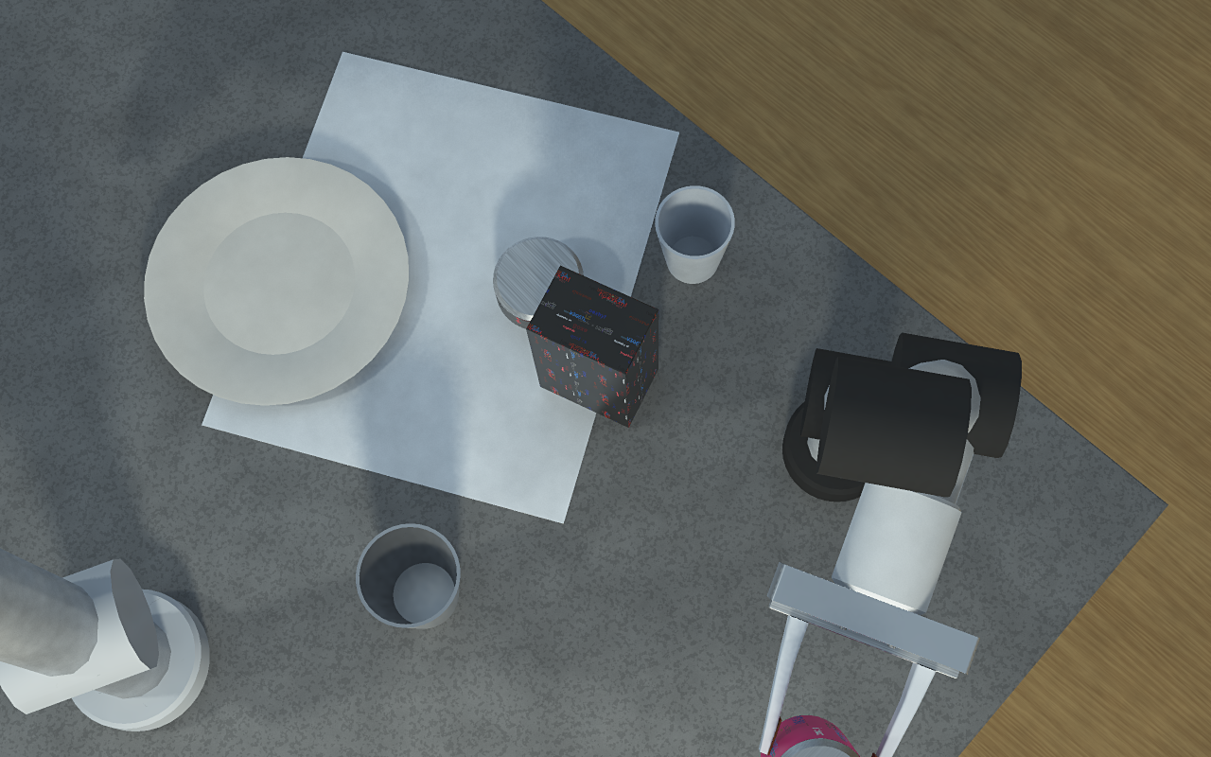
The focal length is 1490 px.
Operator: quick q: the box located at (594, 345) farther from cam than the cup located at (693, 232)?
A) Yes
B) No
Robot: B
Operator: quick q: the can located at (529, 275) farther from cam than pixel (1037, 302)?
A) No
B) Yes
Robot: A
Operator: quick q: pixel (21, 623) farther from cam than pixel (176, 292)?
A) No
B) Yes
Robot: A
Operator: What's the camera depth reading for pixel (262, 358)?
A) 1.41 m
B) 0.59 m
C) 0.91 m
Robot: A
